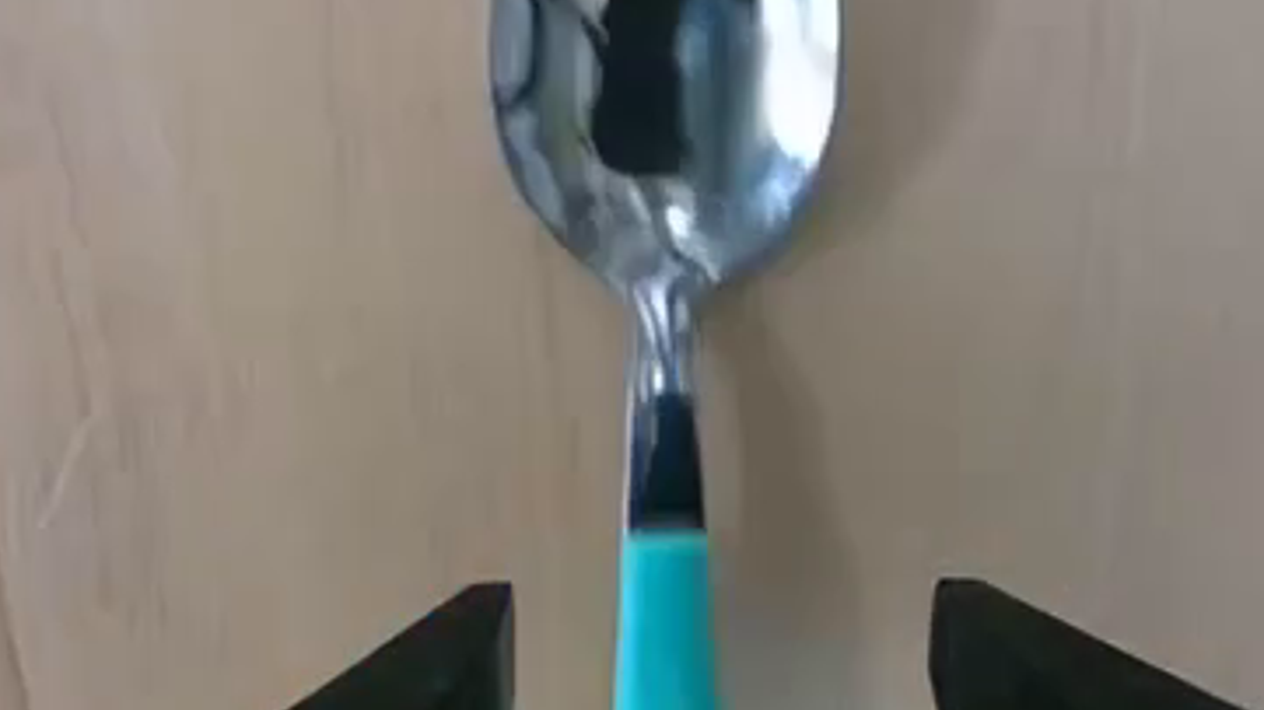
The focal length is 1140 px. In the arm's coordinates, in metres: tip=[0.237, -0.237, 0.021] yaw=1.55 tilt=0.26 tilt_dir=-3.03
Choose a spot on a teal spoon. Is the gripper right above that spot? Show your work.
Teal spoon: at (660, 327)
Going straight down, the gripper lands at: (722, 572)
Error right in the picture ≈ -0.008 m
Error up in the picture ≈ 0.030 m
Picture right, in the arm's axes = (cos(yaw), sin(yaw)) = (cos(1.55), sin(1.55)) = (0.021, 1.000)
Picture up, in the arm's axes = (-sin(yaw), cos(yaw)) = (-1.000, 0.021)
Move = error right · picture right + error up · picture up = -0.008 · (0.021, 1.000) + 0.030 · (-1.000, 0.021) = (-0.030, -0.007) m
Goal = tip + move = (0.237, -0.237) + (-0.030, -0.007) = (0.207, -0.244) m
Distance to move = √((-0.030)² + (-0.007)²) = 0.031 m
Lined up (within 0.02 m)? 0.031 ≥ 0.02, so no
